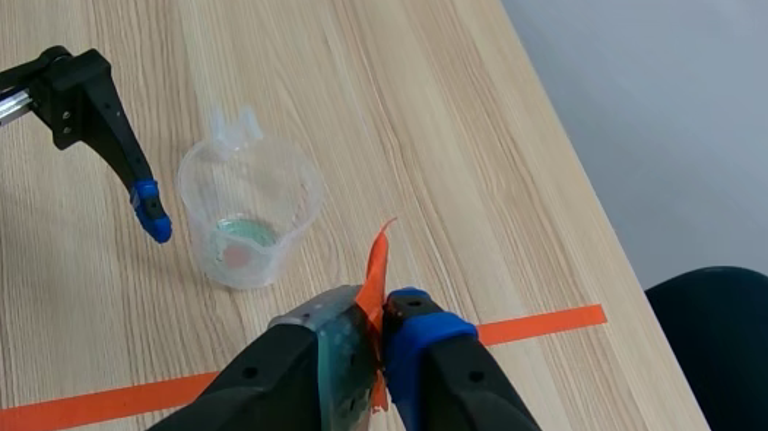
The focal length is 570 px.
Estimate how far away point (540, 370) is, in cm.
50.6
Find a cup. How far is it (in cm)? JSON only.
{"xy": [248, 187], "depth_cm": 48.1}
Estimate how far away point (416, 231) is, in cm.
52.7
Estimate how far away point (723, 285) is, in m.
0.576
